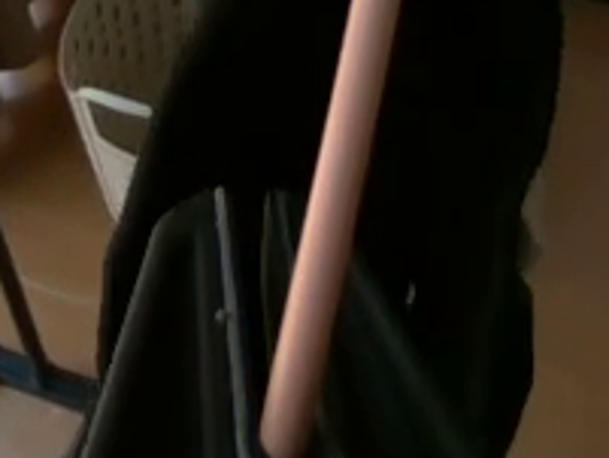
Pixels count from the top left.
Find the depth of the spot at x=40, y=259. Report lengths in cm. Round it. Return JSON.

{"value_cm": 131}

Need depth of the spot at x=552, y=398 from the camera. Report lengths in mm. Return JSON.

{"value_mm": 1216}

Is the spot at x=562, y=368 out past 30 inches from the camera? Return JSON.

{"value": true}

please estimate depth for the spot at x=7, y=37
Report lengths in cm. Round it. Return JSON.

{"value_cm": 138}

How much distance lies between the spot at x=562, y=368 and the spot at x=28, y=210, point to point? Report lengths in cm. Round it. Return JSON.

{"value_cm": 74}

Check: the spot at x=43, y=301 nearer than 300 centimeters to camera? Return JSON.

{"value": true}

